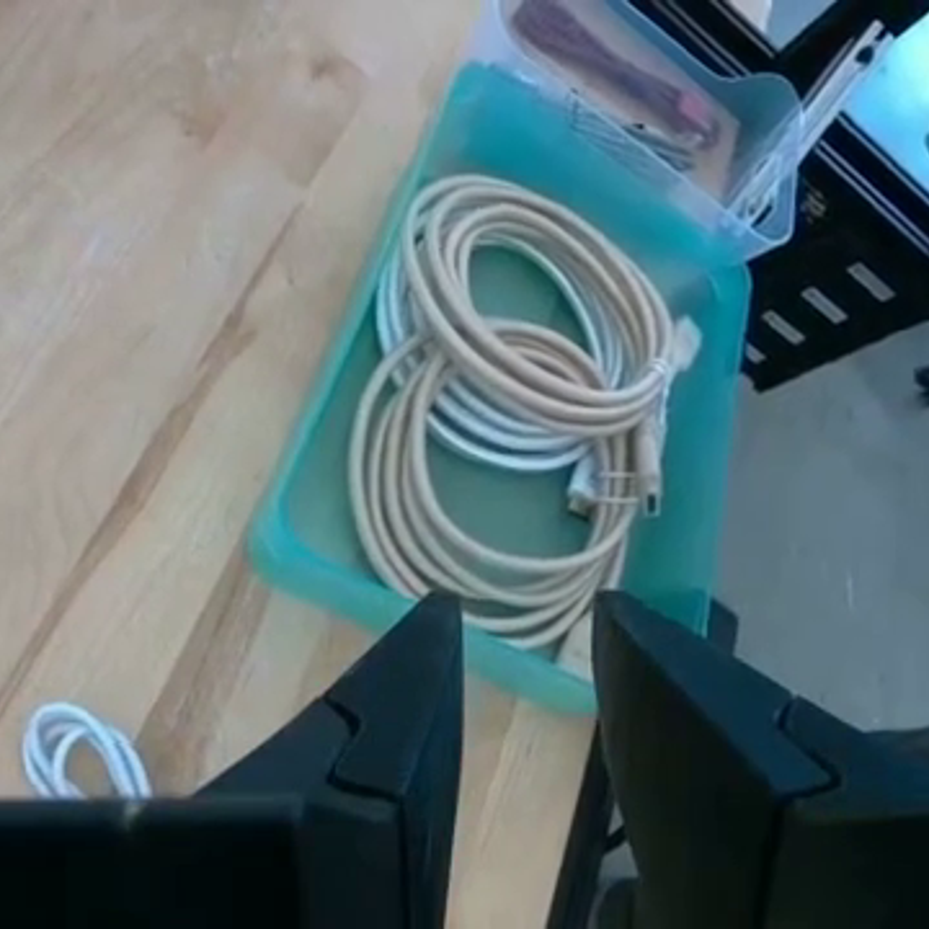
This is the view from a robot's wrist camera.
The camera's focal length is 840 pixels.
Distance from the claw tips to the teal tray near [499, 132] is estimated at 36 centimetres.
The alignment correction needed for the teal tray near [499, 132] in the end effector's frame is 2 centimetres to the right and 7 centimetres up.
